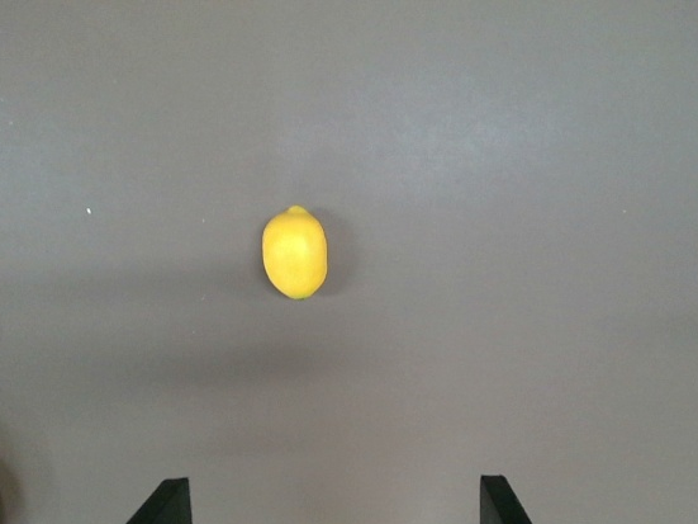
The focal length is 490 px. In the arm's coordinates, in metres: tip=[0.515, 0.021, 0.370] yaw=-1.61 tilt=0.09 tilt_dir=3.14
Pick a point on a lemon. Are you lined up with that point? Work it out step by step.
Lemon: pixel (295, 248)
Spot straight below the gripper: (353, 289)
Offset right in the image ≈ -0.053 m
Offset up in the image ≈ 0.051 m
Image right, in the arm's axes = (cos(yaw), sin(yaw)) = (cos(-1.61), sin(-1.61)) = (-0.039, -0.999)
Image up, in the arm's axes = (-sin(yaw), cos(yaw)) = (0.999, -0.039)
Move = offset right * image right + offset up * image up = -0.053 * (-0.039, -0.999) + 0.051 * (0.999, -0.039) = (0.053, 0.051) m
Goal = tip + move = (0.515, 0.021) + (0.053, 0.051) = (0.568, 0.072) m
Distance to move = sqrt(0.053^2 + 0.051^2) = 0.074 m
Lined up (within 0.02 m)? 0.074 >= 0.02, so no
